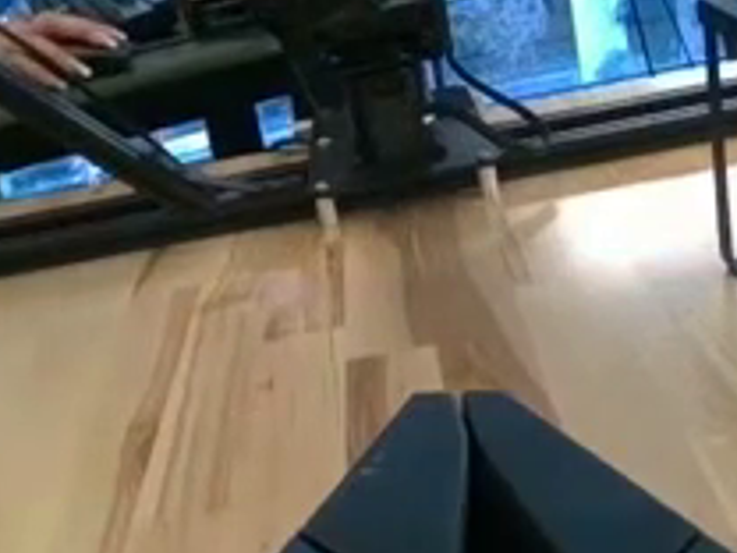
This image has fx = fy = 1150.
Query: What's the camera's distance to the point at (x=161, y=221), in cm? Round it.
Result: 77 cm.
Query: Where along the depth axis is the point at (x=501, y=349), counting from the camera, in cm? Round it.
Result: 54 cm.
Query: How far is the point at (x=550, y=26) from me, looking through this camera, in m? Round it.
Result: 3.59 m.
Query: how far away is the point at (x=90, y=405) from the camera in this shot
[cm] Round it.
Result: 57 cm.
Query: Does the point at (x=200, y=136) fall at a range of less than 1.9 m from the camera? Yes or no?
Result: Yes.
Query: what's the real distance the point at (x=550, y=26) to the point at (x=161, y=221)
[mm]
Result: 3008 mm.
